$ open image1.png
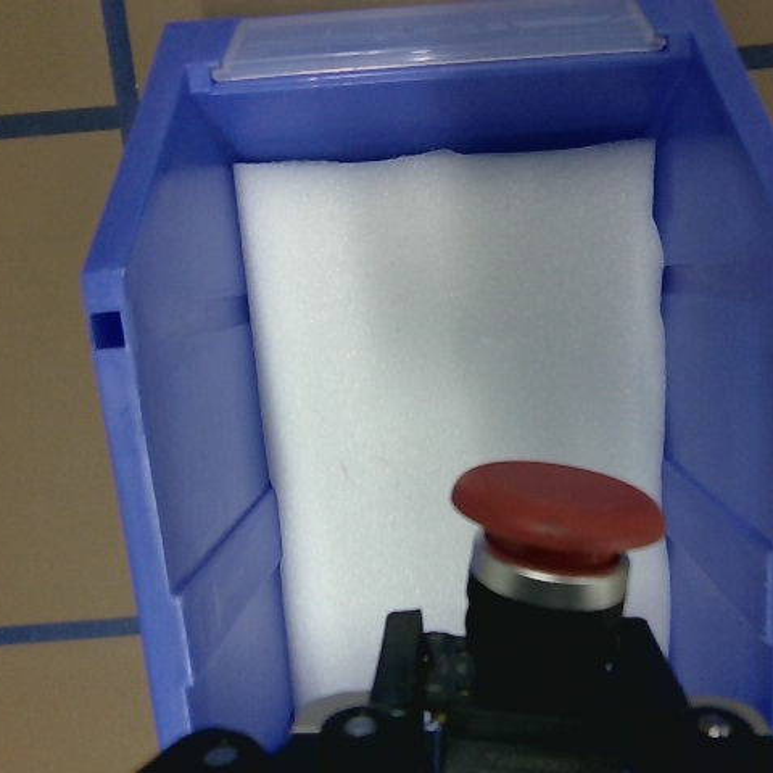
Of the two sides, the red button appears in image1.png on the right.
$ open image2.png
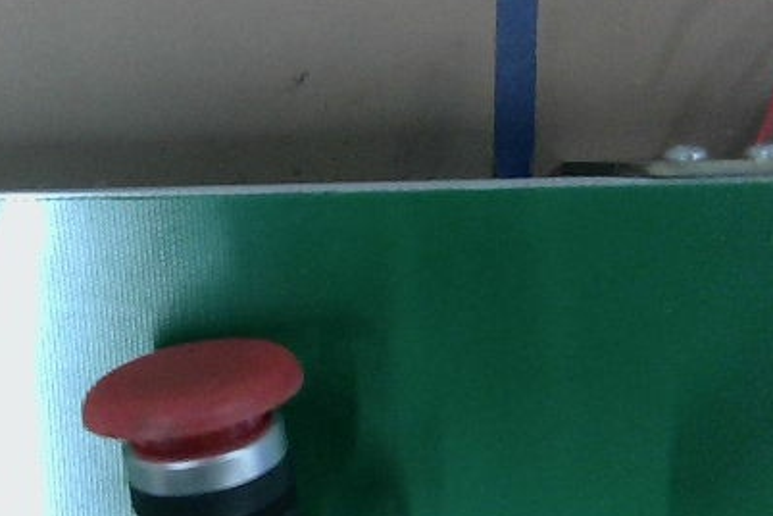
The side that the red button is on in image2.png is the left.
